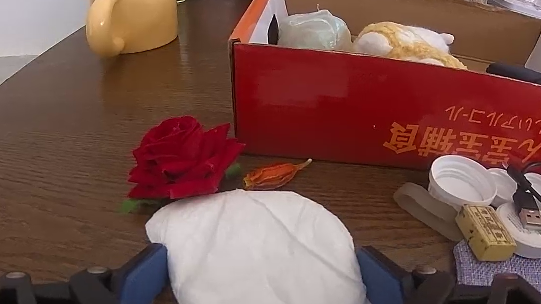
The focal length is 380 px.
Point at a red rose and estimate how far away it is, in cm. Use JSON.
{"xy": [180, 162], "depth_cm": 17.5}
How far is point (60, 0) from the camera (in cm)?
69.5
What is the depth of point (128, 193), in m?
0.184
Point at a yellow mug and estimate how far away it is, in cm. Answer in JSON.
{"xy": [135, 16], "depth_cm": 33.8}
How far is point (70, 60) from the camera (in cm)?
35.8
